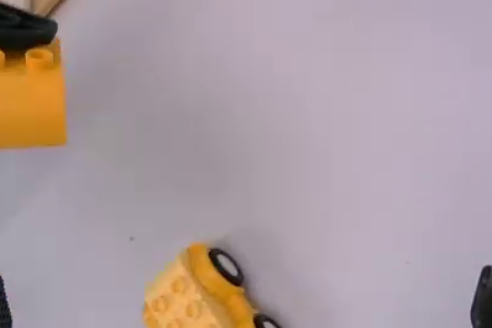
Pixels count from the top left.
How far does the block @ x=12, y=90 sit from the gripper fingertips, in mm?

111 millimetres away.

